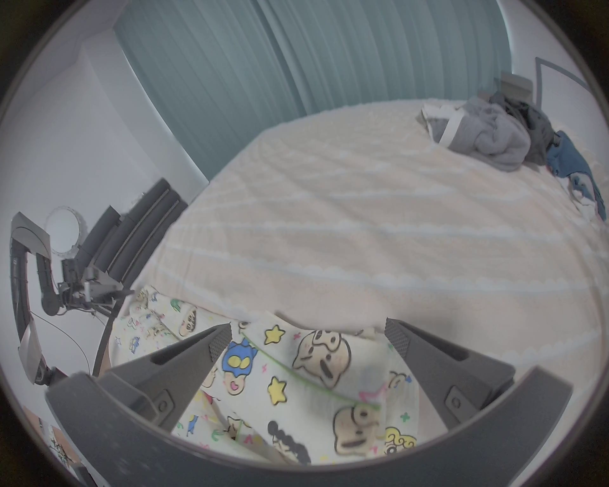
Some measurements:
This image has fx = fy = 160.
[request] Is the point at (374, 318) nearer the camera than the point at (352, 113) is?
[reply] yes
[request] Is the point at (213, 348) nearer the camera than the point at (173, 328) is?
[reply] yes
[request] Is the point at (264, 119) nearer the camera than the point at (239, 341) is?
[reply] no
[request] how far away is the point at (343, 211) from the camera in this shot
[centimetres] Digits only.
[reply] 24.9
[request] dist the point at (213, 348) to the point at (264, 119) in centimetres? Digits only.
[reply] 170.1
